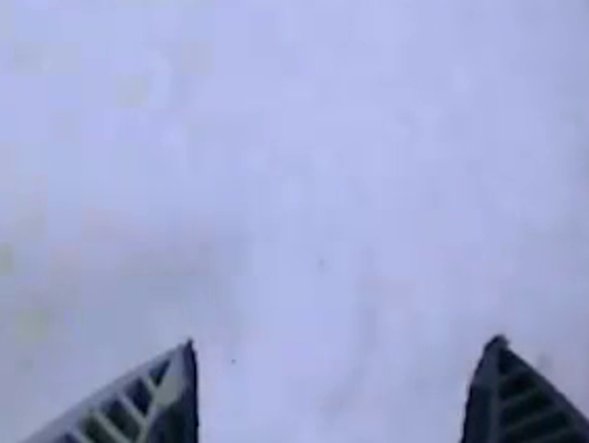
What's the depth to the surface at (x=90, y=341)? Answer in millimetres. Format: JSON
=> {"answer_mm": 162}
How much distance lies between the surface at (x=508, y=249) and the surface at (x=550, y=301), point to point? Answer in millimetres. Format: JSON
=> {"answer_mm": 12}
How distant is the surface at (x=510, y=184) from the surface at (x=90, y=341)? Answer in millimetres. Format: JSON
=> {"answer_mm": 80}
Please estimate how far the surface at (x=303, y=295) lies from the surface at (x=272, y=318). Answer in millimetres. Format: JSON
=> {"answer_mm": 7}
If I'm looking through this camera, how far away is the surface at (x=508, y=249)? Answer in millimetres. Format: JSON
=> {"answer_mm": 173}
